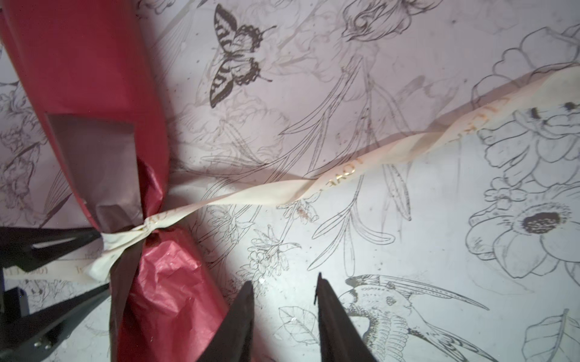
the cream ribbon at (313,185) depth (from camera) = 189 mm
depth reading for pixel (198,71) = 208 mm
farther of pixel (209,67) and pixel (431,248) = Pixel (209,67)
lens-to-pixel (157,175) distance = 188 mm
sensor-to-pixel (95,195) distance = 169 mm
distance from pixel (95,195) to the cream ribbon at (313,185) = 184 mm
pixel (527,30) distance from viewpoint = 147 mm
